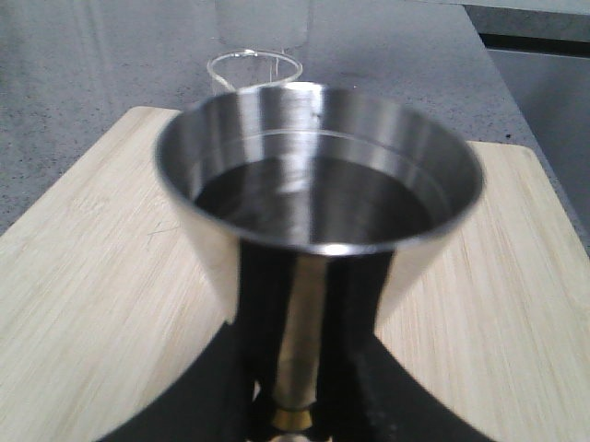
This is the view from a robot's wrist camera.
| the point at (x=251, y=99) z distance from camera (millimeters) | 94 |
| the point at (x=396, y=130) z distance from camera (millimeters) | 96 |
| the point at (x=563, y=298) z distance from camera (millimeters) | 201 |
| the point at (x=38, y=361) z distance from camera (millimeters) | 168 |
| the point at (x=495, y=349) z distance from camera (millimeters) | 180 |
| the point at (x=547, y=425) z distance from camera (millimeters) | 157 |
